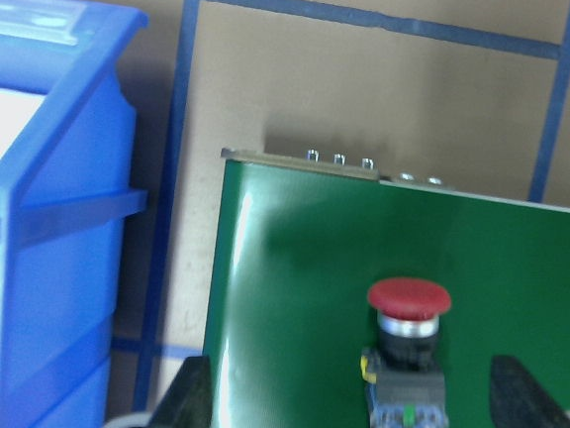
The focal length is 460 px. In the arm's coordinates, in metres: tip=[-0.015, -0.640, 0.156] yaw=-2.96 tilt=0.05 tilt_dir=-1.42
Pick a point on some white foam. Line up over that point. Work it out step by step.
White foam: pixel (18, 106)
Spot straight below the gripper: (344, 300)
Offset right in the picture ≈ -0.188 m
Offset up in the picture ≈ 0.109 m
Picture right, in the arm's axes = (cos(yaw), sin(yaw)) = (cos(-2.96), sin(-2.96)) = (-0.984, -0.181)
Picture up, in the arm's axes = (-sin(yaw), cos(yaw)) = (0.181, -0.984)
Move = offset right × picture right + offset up × picture up = -0.188 × (-0.984, -0.181) + 0.109 × (0.181, -0.984) = (0.205, -0.073) m
Target = tip + move = (-0.015, -0.640) + (0.205, -0.073) = (0.190, -0.713) m
Distance to move = √(0.205² + (-0.073)²) = 0.218 m
Already lined up (within 0.02 m)? 0.218 ≥ 0.02, so no
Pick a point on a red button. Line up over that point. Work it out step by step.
Red button: pixel (403, 297)
Spot straight below the gripper: (344, 300)
Offset right in the picture ≈ 0.030 m
Offset up in the picture ≈ 0.003 m
Picture right, in the arm's axes = (cos(yaw), sin(yaw)) = (cos(-2.96), sin(-2.96)) = (-0.984, -0.181)
Picture up, in the arm's axes = (-sin(yaw), cos(yaw)) = (0.181, -0.984)
Move = offset right × picture right + offset up × picture up = 0.030 × (-0.984, -0.181) + 0.003 × (0.181, -0.984) = (-0.029, -0.008) m
Target = tip + move = (-0.015, -0.640) + (-0.029, -0.008) = (-0.044, -0.648) m
Distance to move = √((-0.029)² + (-0.008)²) = 0.030 m
Already lined up (within 0.02 m)? 0.030 ≥ 0.02, so no
